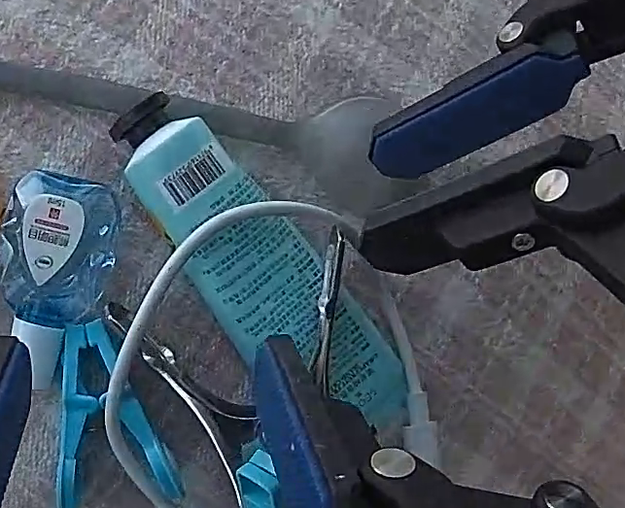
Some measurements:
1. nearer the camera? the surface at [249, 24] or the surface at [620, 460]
surface at [249, 24]
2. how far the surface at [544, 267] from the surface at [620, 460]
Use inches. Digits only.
3.4
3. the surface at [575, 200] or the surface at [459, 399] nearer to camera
surface at [575, 200]
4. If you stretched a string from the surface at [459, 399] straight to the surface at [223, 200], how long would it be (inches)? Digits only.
3.8
